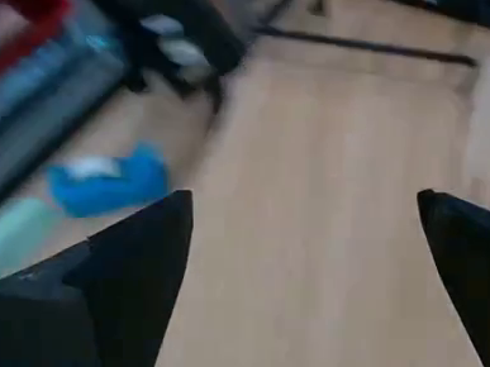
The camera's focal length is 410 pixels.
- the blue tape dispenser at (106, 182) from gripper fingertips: 369 mm
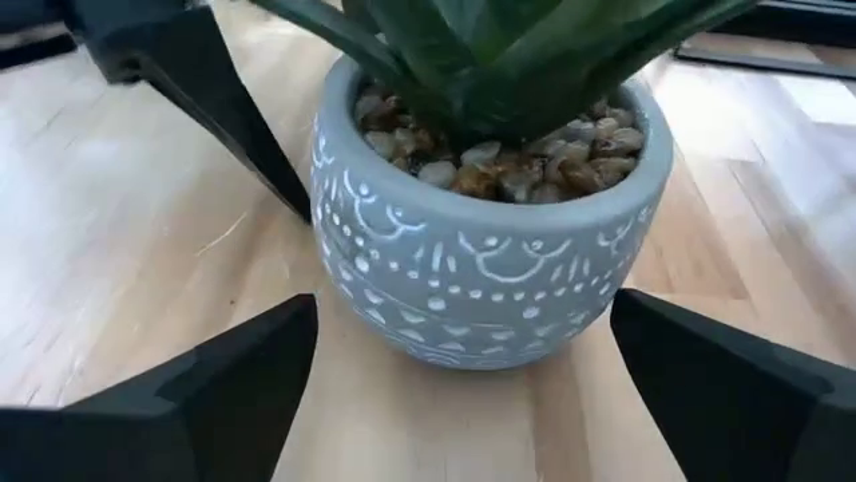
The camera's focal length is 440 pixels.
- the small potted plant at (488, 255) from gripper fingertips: 29 mm
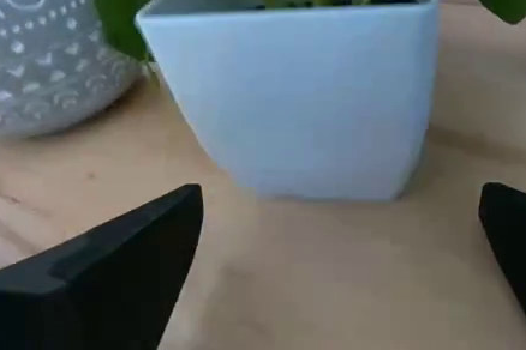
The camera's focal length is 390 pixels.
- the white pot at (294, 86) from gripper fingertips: 37 mm
